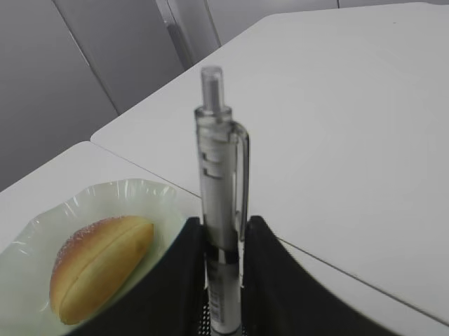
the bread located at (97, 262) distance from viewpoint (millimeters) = 321
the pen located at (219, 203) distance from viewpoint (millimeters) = 102
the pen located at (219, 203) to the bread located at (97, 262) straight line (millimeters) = 262
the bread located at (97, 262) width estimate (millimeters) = 70
